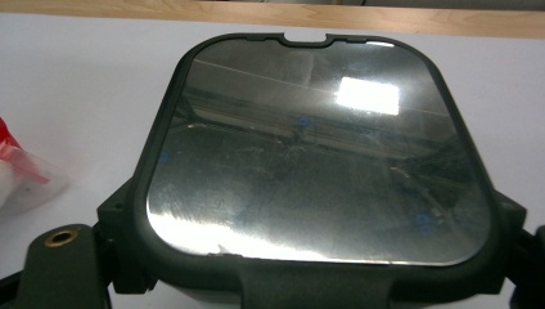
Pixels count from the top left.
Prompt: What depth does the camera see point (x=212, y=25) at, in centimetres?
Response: 26.9

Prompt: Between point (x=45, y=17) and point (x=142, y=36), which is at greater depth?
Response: point (x=45, y=17)

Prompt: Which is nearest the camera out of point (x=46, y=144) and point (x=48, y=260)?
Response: point (x=48, y=260)

